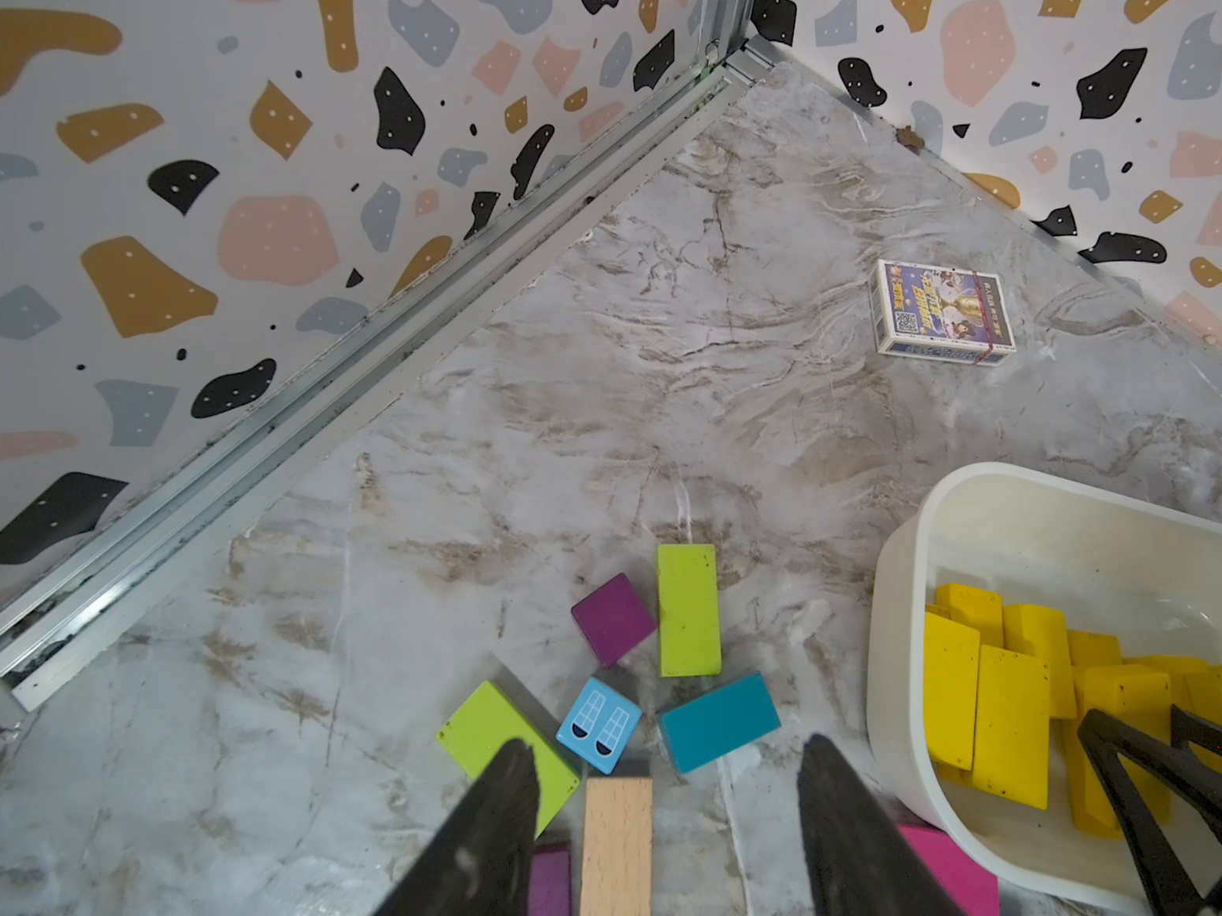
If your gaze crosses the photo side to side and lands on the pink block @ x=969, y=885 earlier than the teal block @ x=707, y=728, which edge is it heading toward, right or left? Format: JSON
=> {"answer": "left"}
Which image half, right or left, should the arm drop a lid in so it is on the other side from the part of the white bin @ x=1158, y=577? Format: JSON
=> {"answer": "left"}
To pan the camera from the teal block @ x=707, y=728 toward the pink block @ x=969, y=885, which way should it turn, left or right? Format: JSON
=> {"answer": "right"}
